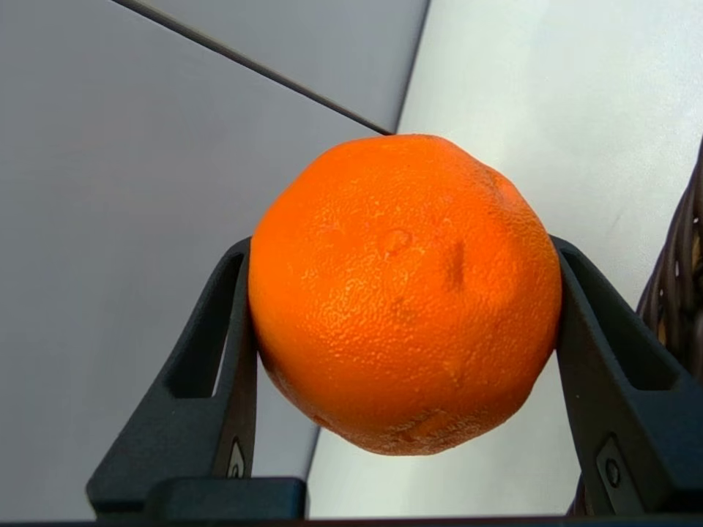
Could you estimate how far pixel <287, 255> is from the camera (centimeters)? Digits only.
8.7
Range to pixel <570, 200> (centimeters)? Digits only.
22.0
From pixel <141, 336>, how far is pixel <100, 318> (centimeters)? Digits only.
1.9
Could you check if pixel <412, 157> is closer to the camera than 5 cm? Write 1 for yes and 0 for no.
0
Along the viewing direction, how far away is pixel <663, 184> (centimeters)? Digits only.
19.8
